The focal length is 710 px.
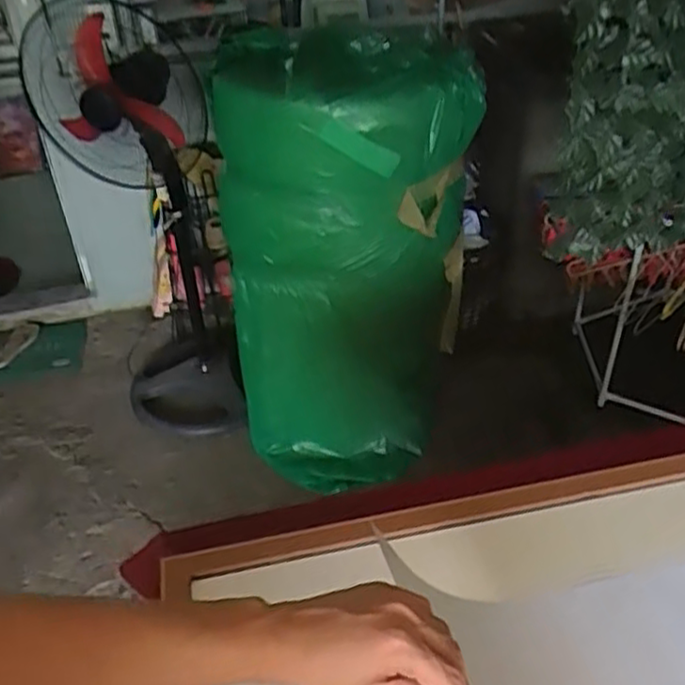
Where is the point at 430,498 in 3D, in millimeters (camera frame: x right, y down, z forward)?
(101, 179, 818)

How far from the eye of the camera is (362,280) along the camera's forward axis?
1.568 m

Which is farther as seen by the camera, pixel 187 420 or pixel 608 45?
pixel 187 420

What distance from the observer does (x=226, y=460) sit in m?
1.897

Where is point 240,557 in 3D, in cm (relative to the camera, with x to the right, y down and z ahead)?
(-10.7, 22.6, 75.0)

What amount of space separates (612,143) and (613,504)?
2.063ft

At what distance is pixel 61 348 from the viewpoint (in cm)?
245.6

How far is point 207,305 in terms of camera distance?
247.5 cm

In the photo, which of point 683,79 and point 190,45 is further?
point 190,45

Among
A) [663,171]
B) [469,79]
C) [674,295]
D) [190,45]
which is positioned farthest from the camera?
[190,45]

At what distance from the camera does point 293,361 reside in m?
1.749

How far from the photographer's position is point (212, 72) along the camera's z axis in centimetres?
163.1

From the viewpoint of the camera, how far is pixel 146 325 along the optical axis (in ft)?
8.171

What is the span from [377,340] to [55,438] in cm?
101.5

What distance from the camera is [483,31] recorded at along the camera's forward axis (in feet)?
7.525

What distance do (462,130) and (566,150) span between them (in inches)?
16.61

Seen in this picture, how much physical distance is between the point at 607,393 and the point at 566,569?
3.975ft

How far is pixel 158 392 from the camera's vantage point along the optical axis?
6.963 ft

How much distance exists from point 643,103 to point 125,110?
0.999m

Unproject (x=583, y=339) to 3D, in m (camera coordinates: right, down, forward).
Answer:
(0.802, -0.011, 2.368)

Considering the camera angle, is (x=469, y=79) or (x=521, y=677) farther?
(x=469, y=79)

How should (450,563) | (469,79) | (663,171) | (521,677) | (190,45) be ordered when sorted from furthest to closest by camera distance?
(190,45) → (469,79) → (663,171) → (450,563) → (521,677)

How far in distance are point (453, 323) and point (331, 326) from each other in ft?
0.989
